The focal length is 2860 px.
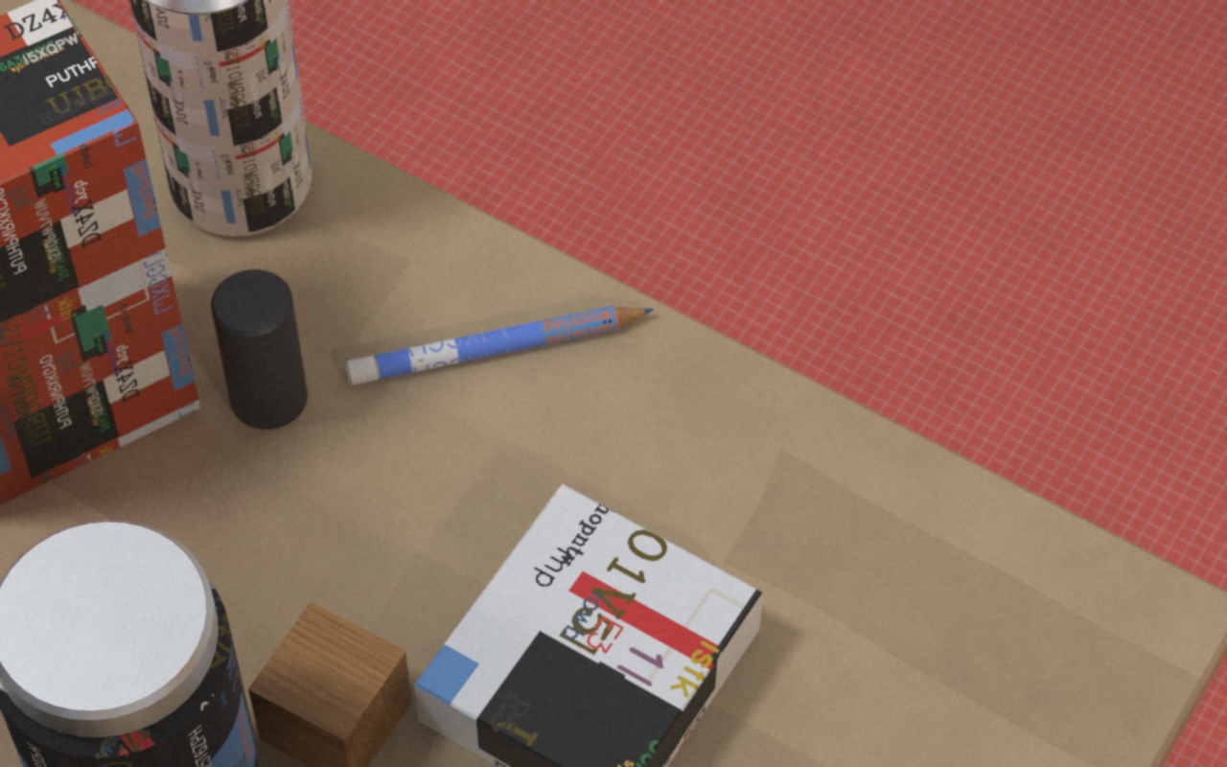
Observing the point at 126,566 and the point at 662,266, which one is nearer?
the point at 126,566

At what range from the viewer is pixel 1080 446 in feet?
6.62

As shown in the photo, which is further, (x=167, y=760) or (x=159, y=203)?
(x=159, y=203)

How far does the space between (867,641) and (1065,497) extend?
3.461 ft

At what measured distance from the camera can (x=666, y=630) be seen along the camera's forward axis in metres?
0.94

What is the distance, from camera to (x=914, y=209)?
2131 millimetres

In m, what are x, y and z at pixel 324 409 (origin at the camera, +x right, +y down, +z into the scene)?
(-0.103, 0.009, 1.016)

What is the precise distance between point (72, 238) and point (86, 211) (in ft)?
0.04

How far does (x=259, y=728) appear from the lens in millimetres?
938

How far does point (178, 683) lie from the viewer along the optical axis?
2.649 ft

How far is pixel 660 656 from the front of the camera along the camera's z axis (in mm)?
932

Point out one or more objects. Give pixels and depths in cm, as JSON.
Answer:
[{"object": "pen", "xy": [490, 343], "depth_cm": 102.2}, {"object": "block", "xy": [331, 692], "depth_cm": 91.5}]

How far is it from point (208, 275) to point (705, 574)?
228 mm

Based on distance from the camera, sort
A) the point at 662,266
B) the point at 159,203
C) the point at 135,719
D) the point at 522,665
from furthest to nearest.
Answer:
the point at 662,266 > the point at 159,203 > the point at 522,665 > the point at 135,719

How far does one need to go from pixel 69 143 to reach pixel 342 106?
1.32 m

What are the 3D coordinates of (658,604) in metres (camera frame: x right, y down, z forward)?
(0.015, 0.073, 0.943)

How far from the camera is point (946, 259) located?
2.11 metres

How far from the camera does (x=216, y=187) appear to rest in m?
1.03
